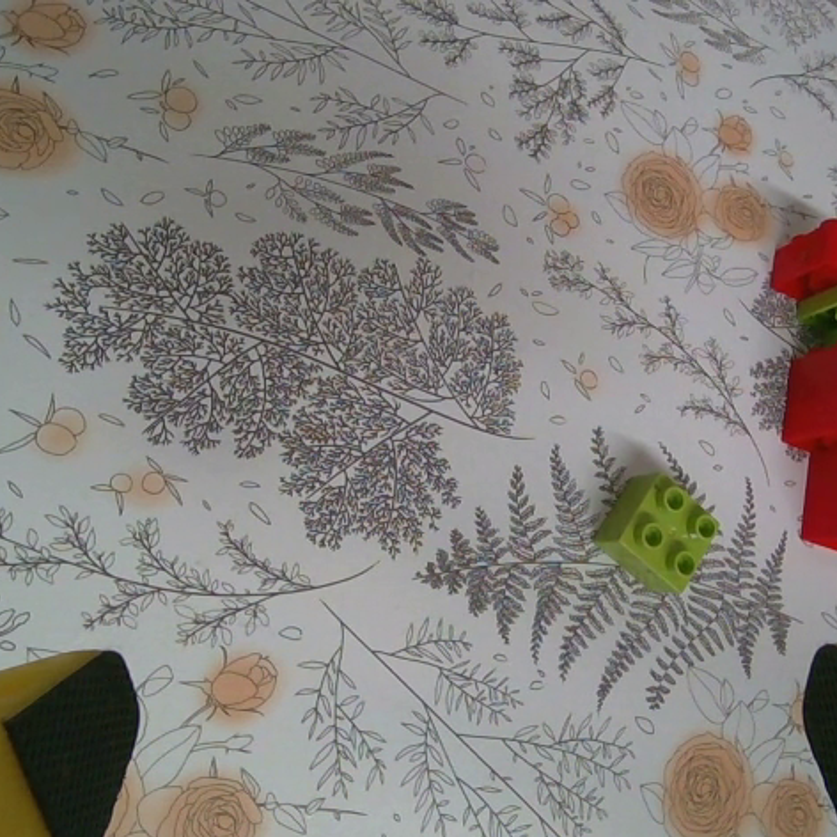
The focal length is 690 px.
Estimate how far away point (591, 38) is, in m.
0.297
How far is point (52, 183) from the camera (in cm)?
21.6
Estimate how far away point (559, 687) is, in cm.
24.3
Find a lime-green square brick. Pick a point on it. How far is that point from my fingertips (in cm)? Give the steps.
Where the fingertips would meet: pixel (468, 679), depth ≈ 9.4 cm
Lime-green square brick: pixel (655, 531), depth ≈ 24.4 cm
Ahead = object depth - fingertip depth = 24.4 - 9.4 = 15.0 cm
Right of the fingertips ≈ 6.9 cm
Down from the fingertips ≈ 0.3 cm
Distance = √(ahead² + right² + down²) = √(15.0² + 6.9² + 0.3²) = 16.5 cm
